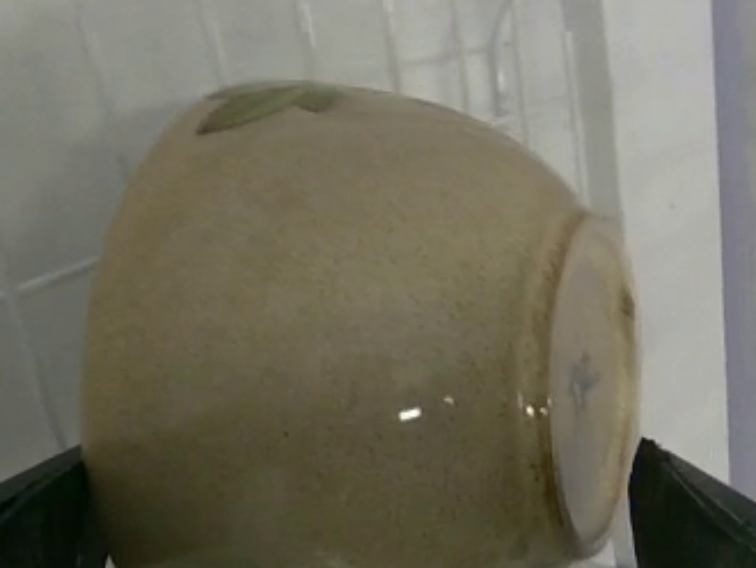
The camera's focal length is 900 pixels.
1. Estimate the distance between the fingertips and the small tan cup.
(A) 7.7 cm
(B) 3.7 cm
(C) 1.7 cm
B
